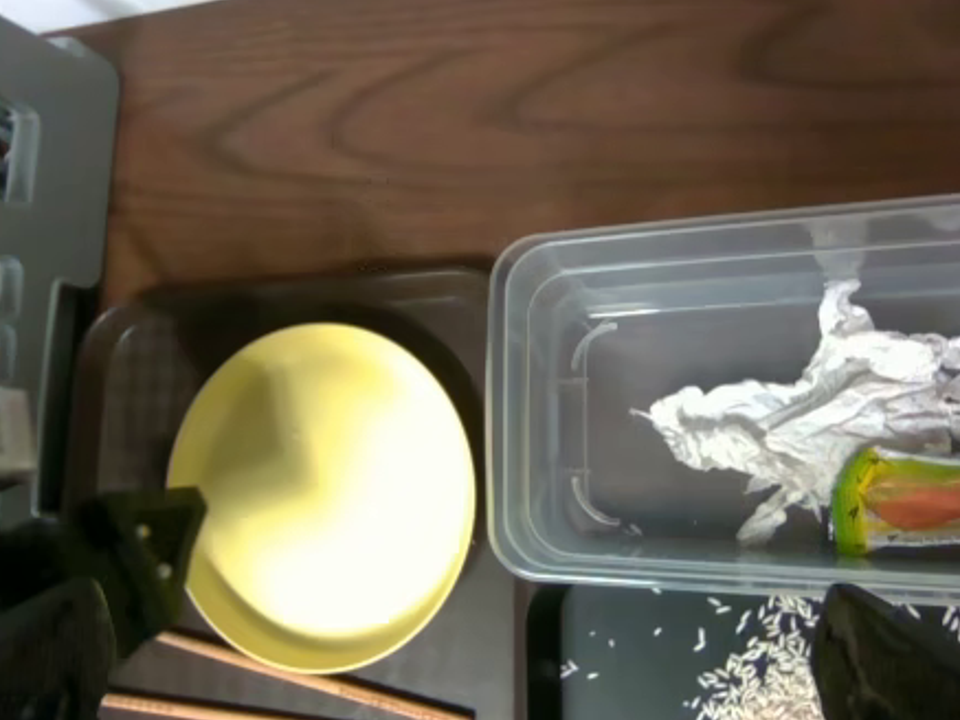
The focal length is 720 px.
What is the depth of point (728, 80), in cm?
36.9
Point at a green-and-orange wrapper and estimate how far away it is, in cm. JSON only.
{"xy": [914, 499], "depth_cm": 28.7}
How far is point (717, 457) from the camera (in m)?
0.328
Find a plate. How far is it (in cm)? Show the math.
Location: (319, 451)
Opposite edges: (293, 328), (355, 665)
Size in the image = √((355 − 293)² + (665 − 328)²) = 343 px
True size ≈ 18.5 cm
Depth = focal length × true size / size in the image = 720 × 18.5 / 343 = 38.8 cm
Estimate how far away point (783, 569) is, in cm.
26.2
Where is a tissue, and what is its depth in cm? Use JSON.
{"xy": [910, 394], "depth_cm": 29.6}
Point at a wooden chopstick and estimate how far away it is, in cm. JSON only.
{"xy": [427, 714], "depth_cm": 36.3}
